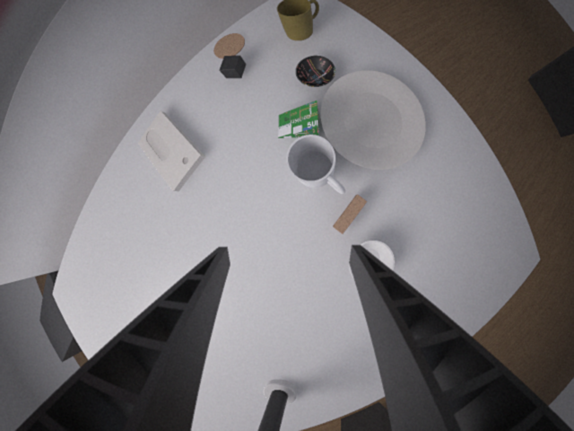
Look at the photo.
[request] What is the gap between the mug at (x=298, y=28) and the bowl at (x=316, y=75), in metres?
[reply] 0.072
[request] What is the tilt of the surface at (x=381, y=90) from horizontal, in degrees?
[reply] 20
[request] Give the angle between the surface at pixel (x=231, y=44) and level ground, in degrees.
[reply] 0
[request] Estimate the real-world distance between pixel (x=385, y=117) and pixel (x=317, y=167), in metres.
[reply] 0.181
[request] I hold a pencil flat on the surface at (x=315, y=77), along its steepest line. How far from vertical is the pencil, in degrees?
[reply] 89
